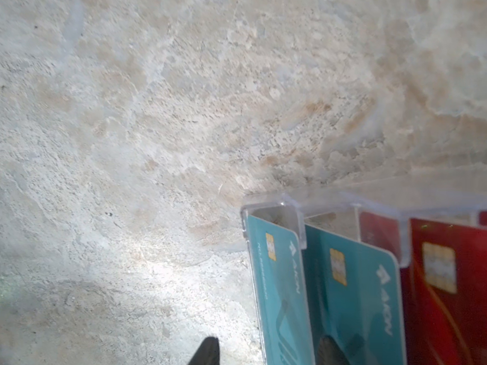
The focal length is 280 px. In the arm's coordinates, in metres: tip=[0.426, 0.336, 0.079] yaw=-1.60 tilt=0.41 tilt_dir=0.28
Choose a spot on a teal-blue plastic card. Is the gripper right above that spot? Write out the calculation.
Teal-blue plastic card: pixel (278, 263)
Spot straight below the gripper: (269, 306)
Offset right in the picture ≈ 0.004 m
Offset up in the picture ≈ 0.021 m
Picture right, in the arm's axes = (cos(yaw), sin(yaw)) = (cos(-1.60), sin(-1.60)) = (-0.029, -1.000)
Picture up, in the arm's axes = (-sin(yaw), cos(yaw)) = (1.000, -0.029)
Move = offset right × picture right + offset up × picture up = 0.004 × (-0.029, -1.000) + 0.021 × (1.000, -0.029) = (0.021, -0.005) m
Target = tip + move = (0.426, 0.336) + (0.021, -0.005) = (0.447, 0.331) m
Distance to move = √(0.021² + (-0.005)²) = 0.022 m
Lined up (within 0.02 m)? 0.022 ≥ 0.02, so no
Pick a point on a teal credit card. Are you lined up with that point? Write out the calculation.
Teal credit card: pixel (352, 270)
Spot straight below the gripper: (269, 306)
Offset right in the picture ≈ 0.029 m
Offset up in the picture ≈ 0.028 m
Picture right, in the arm's axes = (cos(yaw), sin(yaw)) = (cos(-1.60), sin(-1.60)) = (-0.029, -1.000)
Picture up, in the arm's axes = (-sin(yaw), cos(yaw)) = (1.000, -0.029)
Move = offset right × picture right + offset up × picture up = 0.029 × (-0.029, -1.000) + 0.028 × (1.000, -0.029) = (0.027, -0.030) m
Target = tip + move = (0.426, 0.336) + (0.027, -0.030) = (0.453, 0.306) m
Distance to move = √(0.027² + (-0.030)²) = 0.040 m
Lined up (within 0.02 m)? 0.040 ≥ 0.02, so no
